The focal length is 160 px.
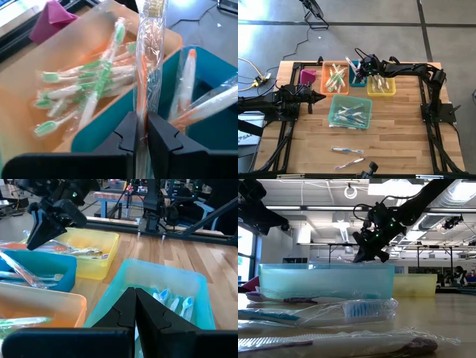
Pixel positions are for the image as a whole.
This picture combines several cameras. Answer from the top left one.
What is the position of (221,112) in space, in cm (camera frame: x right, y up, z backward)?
(12.7, -2.8, -19.1)

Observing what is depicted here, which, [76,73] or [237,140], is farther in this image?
[76,73]

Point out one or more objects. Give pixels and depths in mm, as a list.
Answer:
- small dark-teal plastic bin [233, 130]: 177 mm

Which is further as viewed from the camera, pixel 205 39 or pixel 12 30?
pixel 205 39

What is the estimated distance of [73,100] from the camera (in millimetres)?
257

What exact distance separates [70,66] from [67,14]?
4.46 inches

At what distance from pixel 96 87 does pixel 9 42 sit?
13.03 inches

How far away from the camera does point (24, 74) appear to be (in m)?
0.283

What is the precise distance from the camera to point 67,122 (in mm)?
240

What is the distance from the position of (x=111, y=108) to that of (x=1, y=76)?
0.208 meters

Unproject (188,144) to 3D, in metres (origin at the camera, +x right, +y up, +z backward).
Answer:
(0.027, -0.021, -0.061)

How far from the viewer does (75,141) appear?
0.558 feet

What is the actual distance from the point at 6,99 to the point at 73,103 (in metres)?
0.111

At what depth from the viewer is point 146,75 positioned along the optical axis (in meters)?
0.109

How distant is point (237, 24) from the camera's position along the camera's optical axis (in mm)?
1267

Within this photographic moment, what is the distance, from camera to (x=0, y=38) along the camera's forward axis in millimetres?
432

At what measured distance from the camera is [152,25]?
11.7 centimetres

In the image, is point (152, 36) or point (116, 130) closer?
point (116, 130)
